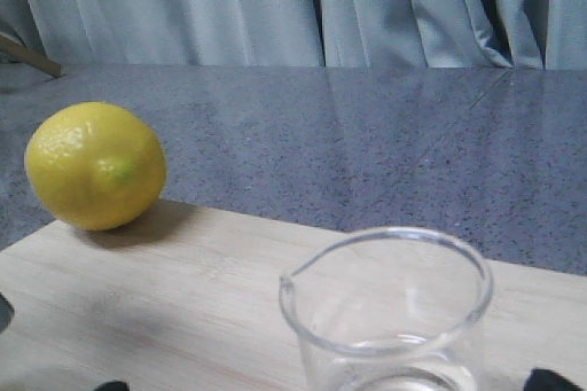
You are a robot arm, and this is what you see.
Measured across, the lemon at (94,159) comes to 63 millimetres.
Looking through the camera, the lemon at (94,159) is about 260 millimetres away.
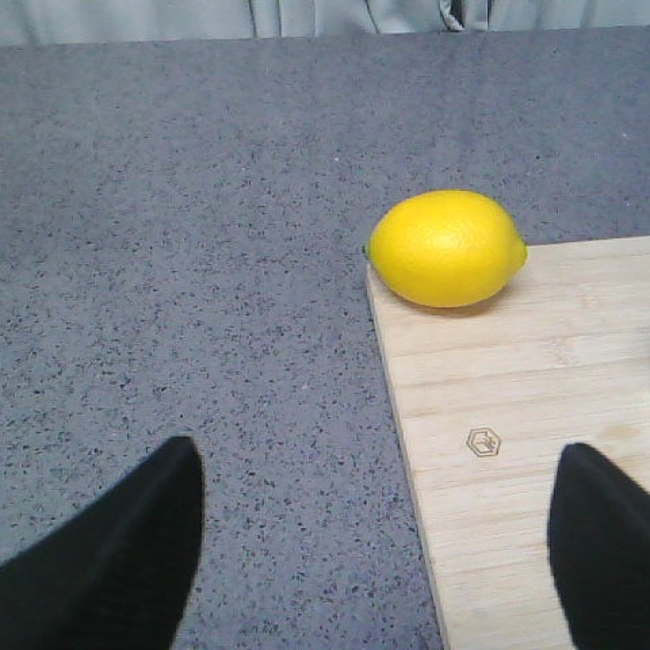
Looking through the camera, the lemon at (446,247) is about 357 millimetres away.
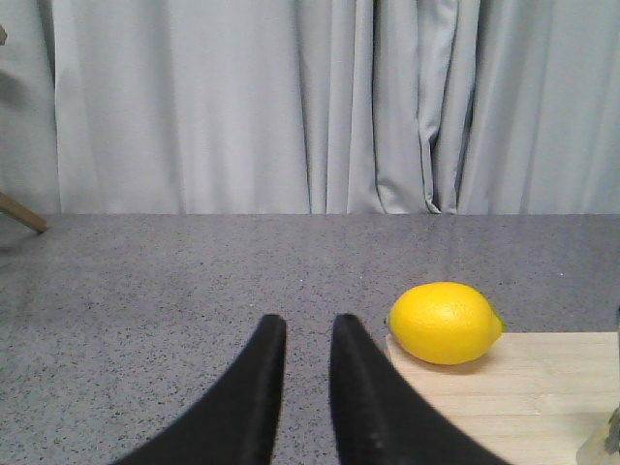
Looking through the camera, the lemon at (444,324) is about 377 millimetres away.
